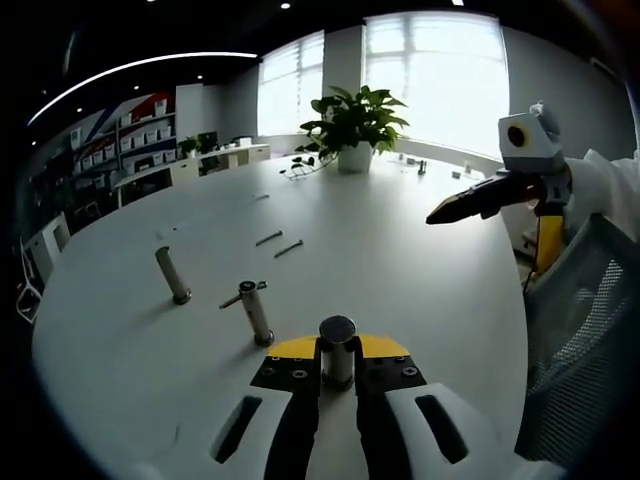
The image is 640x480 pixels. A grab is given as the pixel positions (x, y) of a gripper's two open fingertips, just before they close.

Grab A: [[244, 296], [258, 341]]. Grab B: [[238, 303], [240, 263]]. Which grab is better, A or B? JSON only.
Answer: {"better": "A", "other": "misses"}

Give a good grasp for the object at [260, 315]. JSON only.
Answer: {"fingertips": [[214, 322], [279, 311]]}

